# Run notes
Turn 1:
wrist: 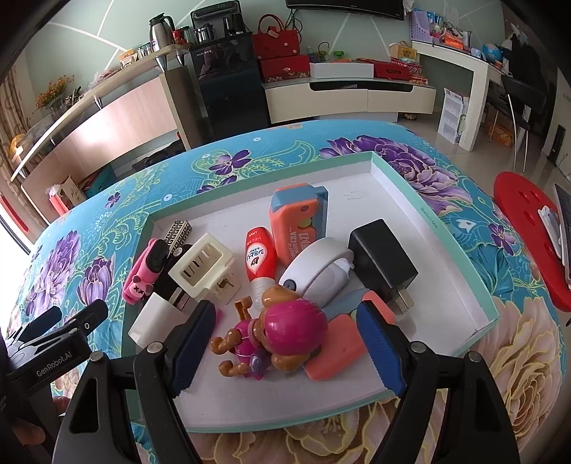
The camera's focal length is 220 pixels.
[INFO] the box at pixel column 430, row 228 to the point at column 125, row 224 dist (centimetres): 39.7
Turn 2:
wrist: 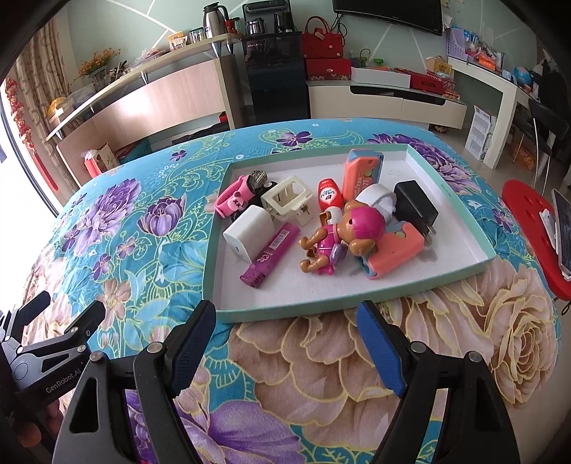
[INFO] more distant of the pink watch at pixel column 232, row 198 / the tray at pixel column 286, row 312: pink watch
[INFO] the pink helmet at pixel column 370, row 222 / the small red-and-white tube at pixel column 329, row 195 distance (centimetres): 8.7
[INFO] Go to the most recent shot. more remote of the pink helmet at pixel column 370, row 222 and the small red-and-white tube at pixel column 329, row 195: small red-and-white tube
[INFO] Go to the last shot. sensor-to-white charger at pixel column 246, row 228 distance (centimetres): 19.6
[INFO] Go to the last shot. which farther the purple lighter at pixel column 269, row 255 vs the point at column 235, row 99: point at column 235, row 99
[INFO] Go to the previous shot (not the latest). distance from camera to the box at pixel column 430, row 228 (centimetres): 17.3
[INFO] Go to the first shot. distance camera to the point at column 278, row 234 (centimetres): 15.5
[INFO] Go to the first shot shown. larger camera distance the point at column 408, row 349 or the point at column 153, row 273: point at column 153, row 273
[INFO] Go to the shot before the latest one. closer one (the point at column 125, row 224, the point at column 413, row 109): point at column 125, row 224
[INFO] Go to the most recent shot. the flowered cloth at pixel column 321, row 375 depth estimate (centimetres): 14.7
